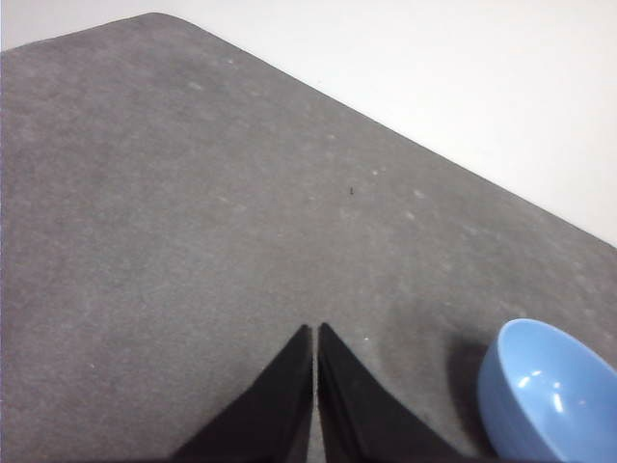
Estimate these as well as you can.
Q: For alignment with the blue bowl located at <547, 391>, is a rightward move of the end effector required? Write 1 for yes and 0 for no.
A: 1
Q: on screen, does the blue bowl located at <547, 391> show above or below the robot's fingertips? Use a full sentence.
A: The blue bowl located at <547, 391> appears below the robot's fingertips in the picture.
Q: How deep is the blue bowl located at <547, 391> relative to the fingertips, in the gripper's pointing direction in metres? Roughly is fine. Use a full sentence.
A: Measured along the approach axis, the fingertips are short of the blue bowl located at <547, 391> by 0.16 meters.
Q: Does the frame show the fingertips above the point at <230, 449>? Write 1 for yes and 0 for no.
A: 1.
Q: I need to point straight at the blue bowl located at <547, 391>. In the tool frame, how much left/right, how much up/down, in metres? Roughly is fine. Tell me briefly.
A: Shift 0.17 meters right and 0.16 meters down.
